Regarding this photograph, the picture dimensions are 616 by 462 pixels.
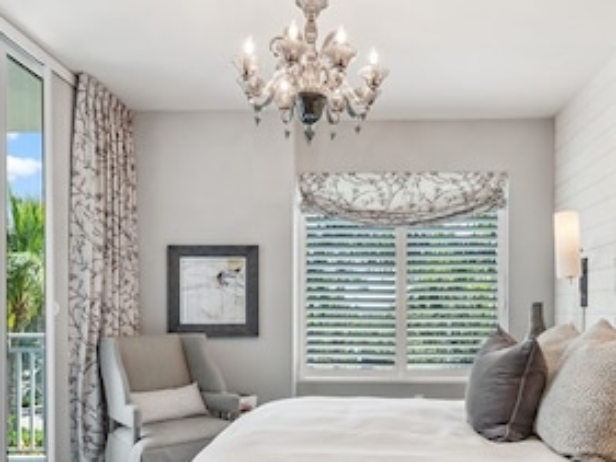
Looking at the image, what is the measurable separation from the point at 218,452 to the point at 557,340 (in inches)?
62.9

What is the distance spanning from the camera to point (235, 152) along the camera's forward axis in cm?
514

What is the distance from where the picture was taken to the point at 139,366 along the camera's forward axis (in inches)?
172

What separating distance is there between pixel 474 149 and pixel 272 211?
163cm

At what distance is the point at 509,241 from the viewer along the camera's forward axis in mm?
5005

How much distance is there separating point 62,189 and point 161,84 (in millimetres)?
959

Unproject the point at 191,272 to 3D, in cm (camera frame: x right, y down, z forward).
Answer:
(-87, 34, 506)

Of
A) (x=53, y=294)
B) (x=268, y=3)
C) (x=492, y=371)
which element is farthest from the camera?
(x=53, y=294)

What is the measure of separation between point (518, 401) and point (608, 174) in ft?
7.21

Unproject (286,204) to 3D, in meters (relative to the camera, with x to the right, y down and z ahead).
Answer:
(-0.15, -0.18, 5.06)

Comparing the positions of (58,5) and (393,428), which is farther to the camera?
(58,5)

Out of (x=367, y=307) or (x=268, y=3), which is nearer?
(x=268, y=3)

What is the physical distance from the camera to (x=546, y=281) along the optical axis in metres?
4.93

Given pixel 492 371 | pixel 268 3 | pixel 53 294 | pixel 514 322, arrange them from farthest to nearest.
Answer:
pixel 514 322
pixel 53 294
pixel 268 3
pixel 492 371

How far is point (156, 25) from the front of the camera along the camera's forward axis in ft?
12.0

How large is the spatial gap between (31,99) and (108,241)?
101cm

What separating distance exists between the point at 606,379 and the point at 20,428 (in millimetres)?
3482

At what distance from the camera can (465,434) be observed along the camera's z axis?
7.45 ft

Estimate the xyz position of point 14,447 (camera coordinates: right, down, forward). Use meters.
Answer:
(-1.76, 1.32, 3.97)

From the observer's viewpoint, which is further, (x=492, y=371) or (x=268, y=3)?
(x=268, y=3)

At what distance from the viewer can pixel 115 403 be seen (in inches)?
164

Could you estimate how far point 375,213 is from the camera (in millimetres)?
5113

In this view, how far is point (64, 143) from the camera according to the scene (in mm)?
4374
